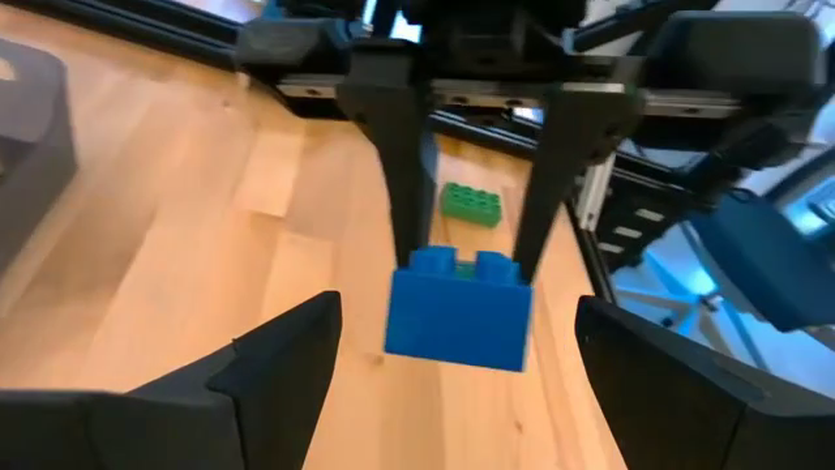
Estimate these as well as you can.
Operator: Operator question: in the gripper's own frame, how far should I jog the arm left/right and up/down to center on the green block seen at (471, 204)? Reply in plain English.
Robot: It's 42 mm right and 64 mm down.
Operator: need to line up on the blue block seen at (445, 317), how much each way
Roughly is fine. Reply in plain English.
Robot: Shift it 3 mm left and 11 mm down.
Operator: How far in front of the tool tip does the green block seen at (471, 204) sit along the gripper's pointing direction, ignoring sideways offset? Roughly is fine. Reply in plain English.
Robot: Looks like 342 mm.
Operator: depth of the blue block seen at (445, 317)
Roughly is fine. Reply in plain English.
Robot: Looks like 128 mm.
